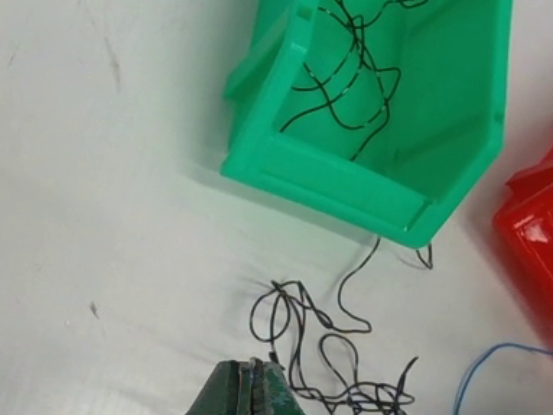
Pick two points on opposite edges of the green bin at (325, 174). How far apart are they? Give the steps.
Physical size ≈ 13.7 cm
Edge pixels: (227, 79), (504, 99)
Size in the image = sqrt((504 - 227)^2 + (99 - 79)^2) = 278 px
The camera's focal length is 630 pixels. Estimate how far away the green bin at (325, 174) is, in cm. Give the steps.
Depth = focal length * physical size / size in the image = 630 * 13.7 / 278 = 31.0 cm
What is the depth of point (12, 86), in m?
0.28
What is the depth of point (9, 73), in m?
0.28
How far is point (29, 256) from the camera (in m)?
0.27
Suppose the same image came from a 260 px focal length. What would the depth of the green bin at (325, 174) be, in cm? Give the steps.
Depth = focal length * physical size / size in the image = 260 * 13.7 / 278 = 12.8 cm
